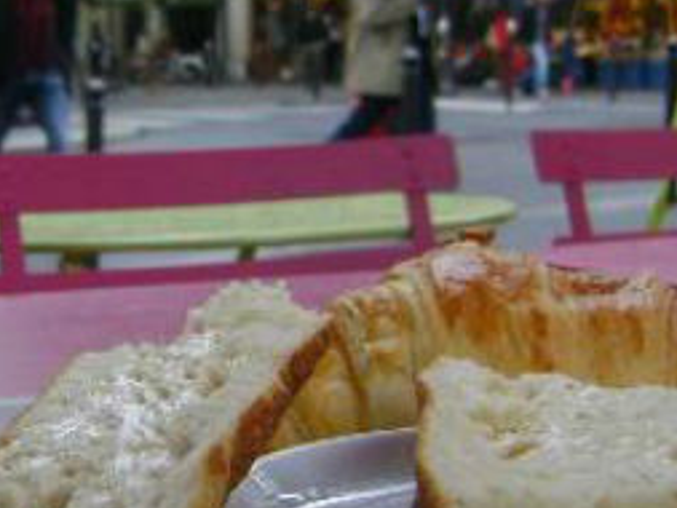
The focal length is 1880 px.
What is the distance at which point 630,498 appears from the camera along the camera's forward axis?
2.26 feet

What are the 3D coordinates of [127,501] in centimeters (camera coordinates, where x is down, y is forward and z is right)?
(10, 73, -8)

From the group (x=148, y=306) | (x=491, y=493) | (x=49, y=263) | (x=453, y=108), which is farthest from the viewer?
(x=453, y=108)

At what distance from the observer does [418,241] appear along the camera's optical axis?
3678 millimetres

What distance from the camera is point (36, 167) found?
3.28m

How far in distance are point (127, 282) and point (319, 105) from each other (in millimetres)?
27506

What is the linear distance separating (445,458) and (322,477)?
0.22 metres

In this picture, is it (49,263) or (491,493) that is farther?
(49,263)

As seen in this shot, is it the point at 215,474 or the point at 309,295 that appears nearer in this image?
the point at 215,474

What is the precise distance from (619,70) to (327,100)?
5200 millimetres

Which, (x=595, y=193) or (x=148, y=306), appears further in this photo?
(x=595, y=193)

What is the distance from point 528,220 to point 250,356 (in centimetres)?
1055

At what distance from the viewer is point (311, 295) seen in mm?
2149

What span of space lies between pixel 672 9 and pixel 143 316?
31.2 m

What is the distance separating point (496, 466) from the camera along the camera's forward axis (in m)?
0.72

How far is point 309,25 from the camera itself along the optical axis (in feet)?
112

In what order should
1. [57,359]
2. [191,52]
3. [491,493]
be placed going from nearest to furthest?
1. [491,493]
2. [57,359]
3. [191,52]

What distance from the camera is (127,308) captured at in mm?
2087

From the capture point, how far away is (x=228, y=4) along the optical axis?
145ft

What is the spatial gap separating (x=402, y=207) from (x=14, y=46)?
5.23m

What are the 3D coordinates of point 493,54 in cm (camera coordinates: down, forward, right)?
(-354, 3367, 274)

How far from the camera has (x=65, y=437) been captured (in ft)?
2.71

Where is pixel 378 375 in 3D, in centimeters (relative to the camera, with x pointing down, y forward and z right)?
(7, 102, 2)
